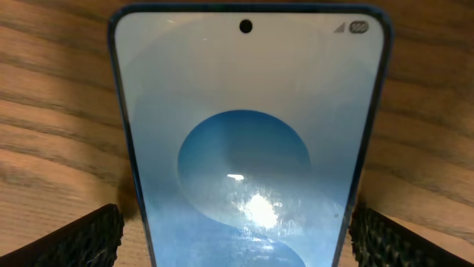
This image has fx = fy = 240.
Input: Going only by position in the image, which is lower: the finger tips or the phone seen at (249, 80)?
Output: the finger tips
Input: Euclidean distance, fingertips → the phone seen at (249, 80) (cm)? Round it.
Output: 6
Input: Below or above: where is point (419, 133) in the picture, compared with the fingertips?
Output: above
